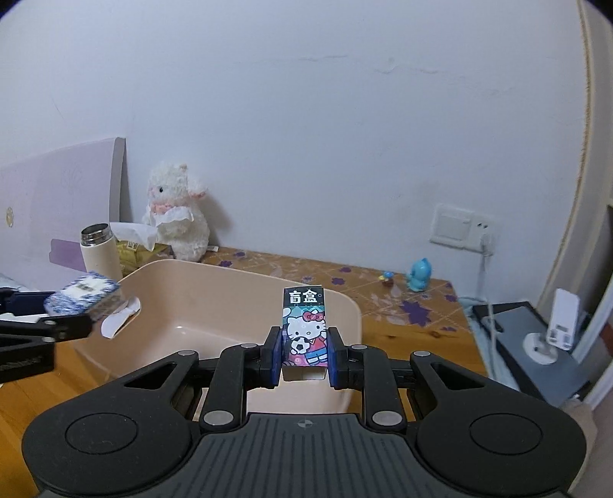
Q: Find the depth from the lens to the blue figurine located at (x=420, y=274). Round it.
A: 56 cm
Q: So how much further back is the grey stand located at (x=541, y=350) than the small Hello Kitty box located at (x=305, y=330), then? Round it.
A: 31 cm
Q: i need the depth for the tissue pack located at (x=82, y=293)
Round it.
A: 18 cm
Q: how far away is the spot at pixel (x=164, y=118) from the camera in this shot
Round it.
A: 56 cm
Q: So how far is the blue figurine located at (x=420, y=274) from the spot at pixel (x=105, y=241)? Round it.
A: 59 cm
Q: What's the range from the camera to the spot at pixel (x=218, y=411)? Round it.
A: 6 cm
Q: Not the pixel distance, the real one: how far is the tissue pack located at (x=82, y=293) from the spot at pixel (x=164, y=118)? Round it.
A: 56 cm
